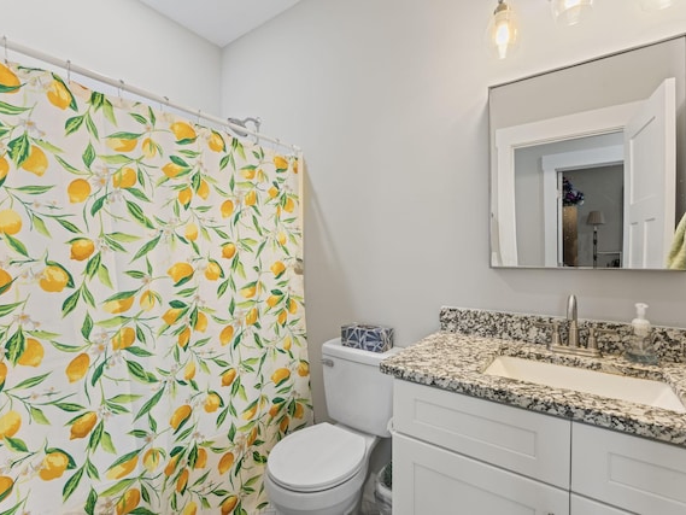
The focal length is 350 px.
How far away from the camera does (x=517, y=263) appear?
4.34 ft

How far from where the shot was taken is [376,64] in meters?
1.68

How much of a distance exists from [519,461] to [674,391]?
456 millimetres

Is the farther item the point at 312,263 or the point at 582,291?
the point at 312,263

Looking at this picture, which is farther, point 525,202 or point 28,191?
point 525,202

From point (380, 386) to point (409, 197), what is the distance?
85 centimetres

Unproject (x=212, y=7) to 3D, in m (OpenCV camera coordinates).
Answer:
(-0.75, -1.44, 2.03)

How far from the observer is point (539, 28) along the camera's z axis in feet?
4.13

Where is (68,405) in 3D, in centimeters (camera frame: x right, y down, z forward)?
(-86, 46, 112)

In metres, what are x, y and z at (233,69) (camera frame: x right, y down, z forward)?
(-0.73, -1.26, 2.36)

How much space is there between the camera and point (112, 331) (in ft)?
3.95

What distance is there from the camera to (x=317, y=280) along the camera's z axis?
194cm

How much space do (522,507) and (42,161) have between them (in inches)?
64.2

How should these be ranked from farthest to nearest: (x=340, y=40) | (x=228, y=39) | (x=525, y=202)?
(x=228, y=39) → (x=340, y=40) → (x=525, y=202)

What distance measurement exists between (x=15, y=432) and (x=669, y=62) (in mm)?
2223

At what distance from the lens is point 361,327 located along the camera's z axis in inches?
66.1

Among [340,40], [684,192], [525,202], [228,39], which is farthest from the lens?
[228,39]

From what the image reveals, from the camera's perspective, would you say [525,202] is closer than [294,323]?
Yes

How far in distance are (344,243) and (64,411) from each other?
4.12 feet

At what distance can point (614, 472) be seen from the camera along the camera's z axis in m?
0.76

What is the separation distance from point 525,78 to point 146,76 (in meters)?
1.99

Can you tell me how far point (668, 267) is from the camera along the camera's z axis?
1.05 meters

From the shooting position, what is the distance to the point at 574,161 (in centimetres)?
122
